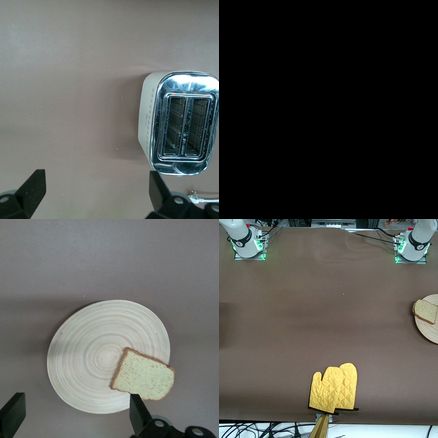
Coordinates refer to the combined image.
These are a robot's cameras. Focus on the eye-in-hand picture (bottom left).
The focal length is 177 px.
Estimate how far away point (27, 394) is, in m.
0.453
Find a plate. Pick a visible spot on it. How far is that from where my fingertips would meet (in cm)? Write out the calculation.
Where the fingertips would meet: pixel (78, 397), depth: about 16.4 cm
Plate: pixel (97, 361), depth: about 44.4 cm
Ahead = object depth - fingertip depth = 44.4 - 16.4 = 28.0 cm
Right of the fingertips: about 3.0 cm
Down from the fingertips: about 1.5 cm
Distance = sqrt(ahead^2 + right^2 + down^2) = sqrt(28.0^2 + 3.0^2 + 1.5^2) = 28.2 cm
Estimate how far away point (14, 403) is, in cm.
13.1
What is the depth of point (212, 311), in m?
0.464
